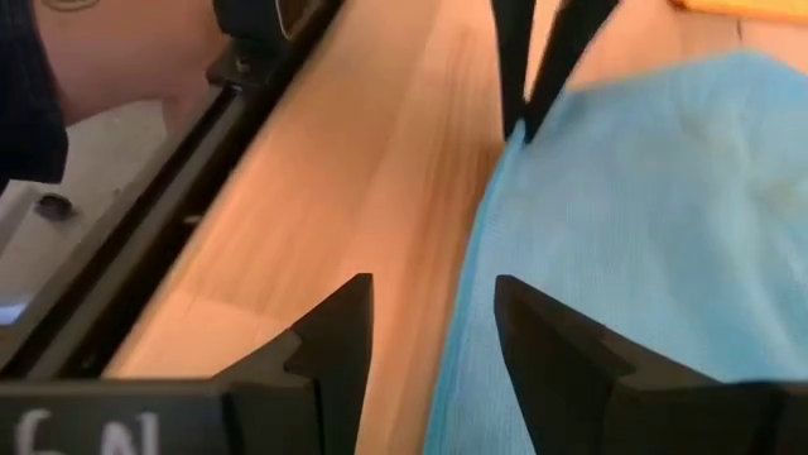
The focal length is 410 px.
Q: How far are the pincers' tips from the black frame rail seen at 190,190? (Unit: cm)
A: ~9.6 cm
